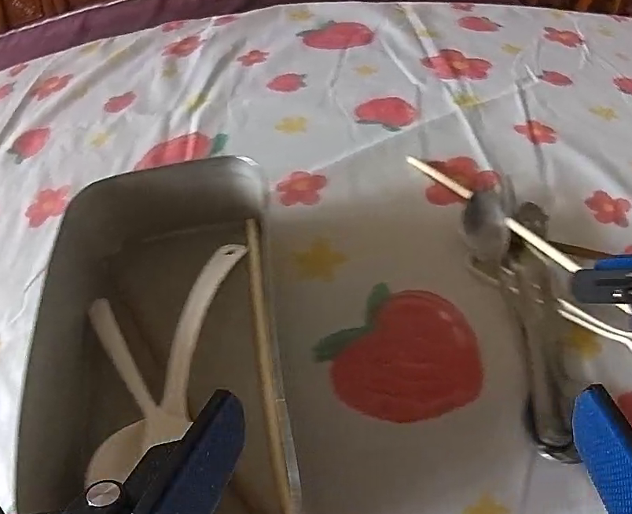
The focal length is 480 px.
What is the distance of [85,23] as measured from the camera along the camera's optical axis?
95.2 cm

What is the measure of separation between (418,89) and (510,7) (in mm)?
283

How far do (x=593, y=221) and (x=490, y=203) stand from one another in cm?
8.7

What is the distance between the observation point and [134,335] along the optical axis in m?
0.26

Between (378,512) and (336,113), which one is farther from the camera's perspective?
(336,113)

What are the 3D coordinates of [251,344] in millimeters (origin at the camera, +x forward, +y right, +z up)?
(253, -35, -46)

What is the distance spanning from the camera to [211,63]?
0.47 meters

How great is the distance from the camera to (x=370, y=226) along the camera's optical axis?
30.2 cm

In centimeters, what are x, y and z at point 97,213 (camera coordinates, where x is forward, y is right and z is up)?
(27.8, -13.7, 2.7)

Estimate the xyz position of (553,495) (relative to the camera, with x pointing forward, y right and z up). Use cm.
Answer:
(18.3, 10.5, -11.1)

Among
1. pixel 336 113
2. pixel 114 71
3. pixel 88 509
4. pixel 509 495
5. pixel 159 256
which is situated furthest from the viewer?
pixel 114 71

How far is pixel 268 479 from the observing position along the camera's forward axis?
0.21 m

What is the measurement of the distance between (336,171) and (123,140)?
0.20 metres

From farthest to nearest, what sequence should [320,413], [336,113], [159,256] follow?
1. [336,113]
2. [159,256]
3. [320,413]

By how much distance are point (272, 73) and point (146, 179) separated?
218 millimetres

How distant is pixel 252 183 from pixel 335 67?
0.745ft

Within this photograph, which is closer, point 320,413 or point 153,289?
point 320,413

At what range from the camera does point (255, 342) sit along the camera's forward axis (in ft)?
0.83

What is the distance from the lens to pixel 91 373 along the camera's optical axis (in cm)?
24.8

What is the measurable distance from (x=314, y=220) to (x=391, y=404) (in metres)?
0.13

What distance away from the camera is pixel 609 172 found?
322mm

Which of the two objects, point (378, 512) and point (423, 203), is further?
point (423, 203)

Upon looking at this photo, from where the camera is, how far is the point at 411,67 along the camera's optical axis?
1.422 ft
